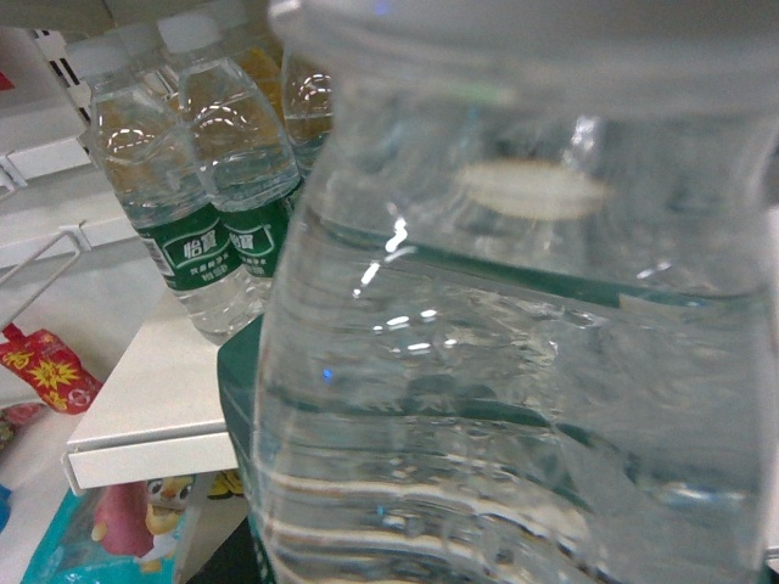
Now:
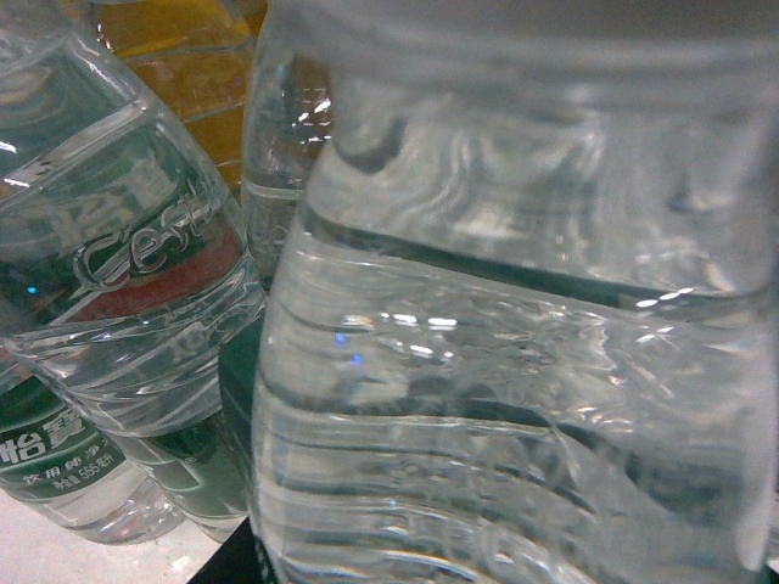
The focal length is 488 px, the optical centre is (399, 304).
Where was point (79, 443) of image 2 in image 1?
[214, 252]
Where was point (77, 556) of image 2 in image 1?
[203, 357]
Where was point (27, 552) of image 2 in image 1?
[176, 360]
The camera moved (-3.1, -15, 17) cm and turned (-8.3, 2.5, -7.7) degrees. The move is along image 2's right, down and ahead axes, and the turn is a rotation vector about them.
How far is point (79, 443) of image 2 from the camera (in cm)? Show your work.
Match in image 1: (214, 252)
Lens distortion: small
With the camera's turn undone = (214, 252) rotated by (8.3, -2.5, 7.7) degrees = (197, 150)
Disparity in y = 150 - 443 = -293 px
Pixels from centre = 150 - 304 = -154 px
Depth = (focal length · move down - pixels from centre · move ahead) / disparity = (488 · (-15) - (-154) · 17) / (-293) = (-7320 - (-2618)) / (-293) = -4702 / (-293) = 16.0 cm
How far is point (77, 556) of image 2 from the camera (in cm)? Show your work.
Match in image 1: (203, 357)
Lens distortion: small
With the camera's turn undone = (203, 357) rotated by (8.3, -2.5, 7.7) degrees = (177, 258)
Disparity in y = 258 - 556 = -298 px
Pixels from centre = 258 - 304 = -46 px
Depth = (focal length · move down - pixels from centre · move ahead) / disparity = (488 · (-15) - (-46) · 17) / (-298) = (-7320 - (-782)) / (-298) = -6538 / (-298) = 21.9 cm
